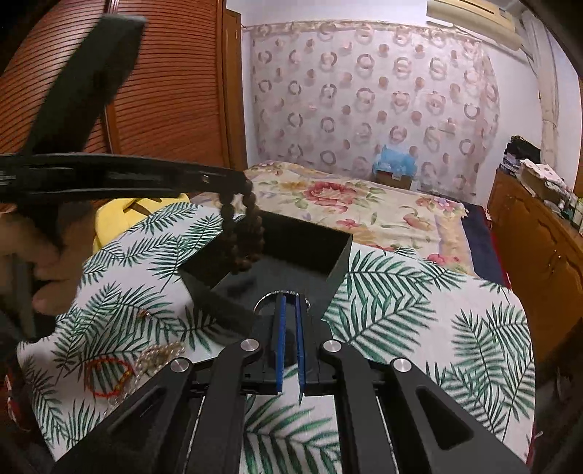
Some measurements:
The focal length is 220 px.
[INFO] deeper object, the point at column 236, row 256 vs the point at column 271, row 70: the point at column 271, row 70
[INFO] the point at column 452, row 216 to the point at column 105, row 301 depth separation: 0.725 meters
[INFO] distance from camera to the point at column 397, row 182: 1.598 meters
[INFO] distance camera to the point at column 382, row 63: 1.280 meters
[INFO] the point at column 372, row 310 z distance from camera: 0.216 meters
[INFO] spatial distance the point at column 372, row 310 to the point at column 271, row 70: 2.285 meters
